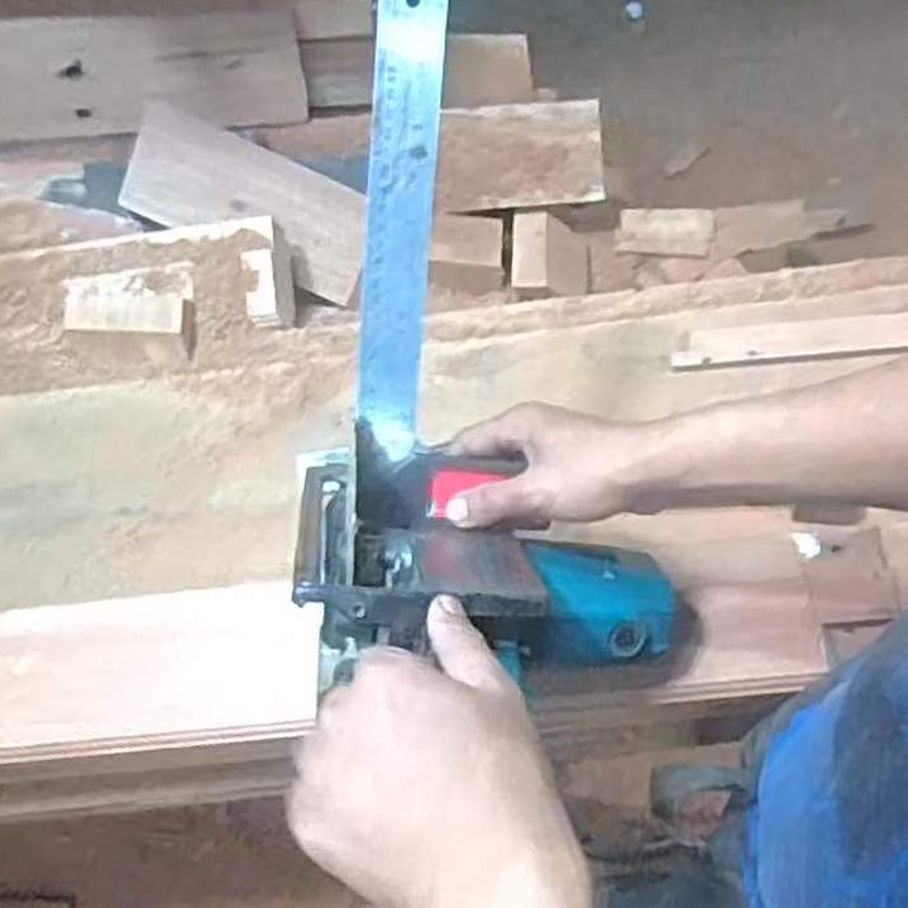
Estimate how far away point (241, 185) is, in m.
0.923
